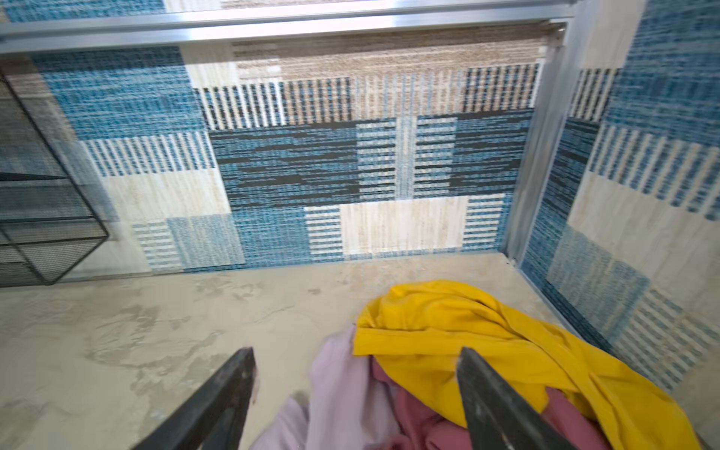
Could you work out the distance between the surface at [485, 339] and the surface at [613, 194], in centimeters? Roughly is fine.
28 cm.
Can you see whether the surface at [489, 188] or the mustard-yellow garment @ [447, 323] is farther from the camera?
The surface at [489, 188].
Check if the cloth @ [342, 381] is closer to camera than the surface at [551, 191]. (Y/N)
Y.
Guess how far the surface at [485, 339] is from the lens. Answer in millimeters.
239 mm.
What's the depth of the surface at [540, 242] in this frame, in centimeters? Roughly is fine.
48 cm.
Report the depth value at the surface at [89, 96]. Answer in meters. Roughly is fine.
0.39 m.
